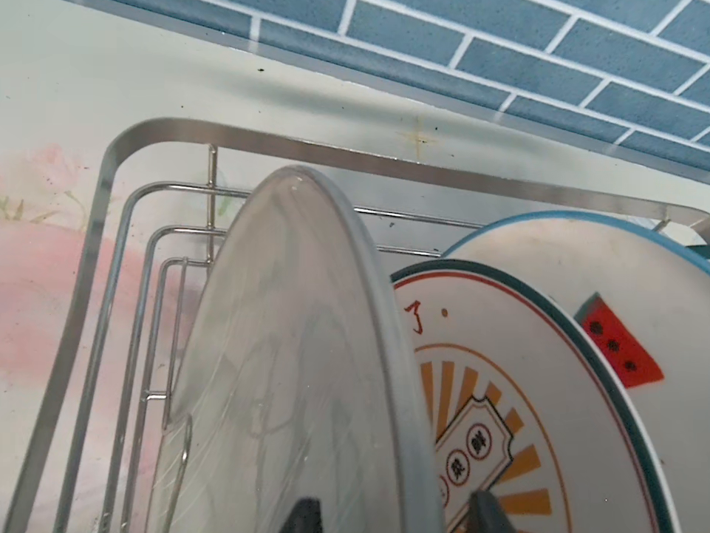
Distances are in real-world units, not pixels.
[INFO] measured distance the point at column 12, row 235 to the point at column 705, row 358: 31 cm
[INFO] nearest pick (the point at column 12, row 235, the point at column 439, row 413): The point at column 439, row 413
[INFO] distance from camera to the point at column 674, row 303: 14 cm
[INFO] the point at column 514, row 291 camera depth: 16 cm
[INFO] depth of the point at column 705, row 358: 13 cm
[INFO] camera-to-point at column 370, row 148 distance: 36 cm
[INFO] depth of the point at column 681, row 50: 36 cm
